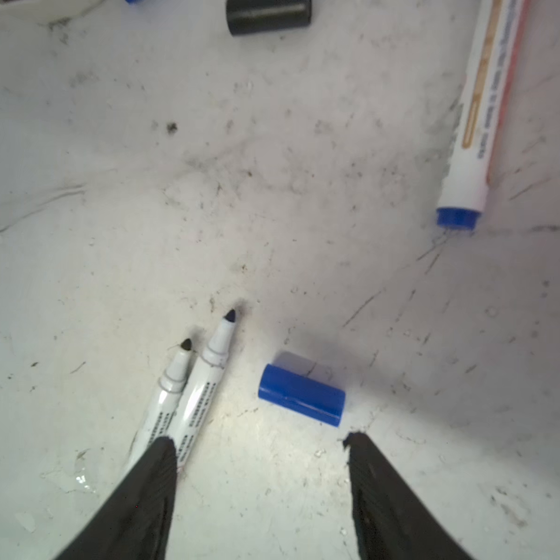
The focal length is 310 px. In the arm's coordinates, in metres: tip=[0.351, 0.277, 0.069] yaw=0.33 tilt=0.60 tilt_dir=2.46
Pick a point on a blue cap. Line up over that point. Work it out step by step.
Blue cap: pixel (301, 388)
Where the gripper would land: (283, 407)
Gap right in the picture ≈ 0.007 m
Gap up in the picture ≈ 0.007 m
Picture right, in the arm's axes = (cos(yaw), sin(yaw)) = (cos(0.33), sin(0.33)) = (0.946, 0.324)
Picture up, in the arm's axes = (-sin(yaw), cos(yaw)) = (-0.324, 0.946)
Move = gap right · picture right + gap up · picture up = 0.007 · (0.946, 0.324) + 0.007 · (-0.324, 0.946) = (0.004, 0.009) m
New position = tip + move = (0.351, 0.277) + (0.004, 0.009) = (0.355, 0.286) m
Length of the move = √(0.004² + 0.009²) = 0.010 m
Already lined up (within 0.02 m)? 0.010 < 0.02, so yes
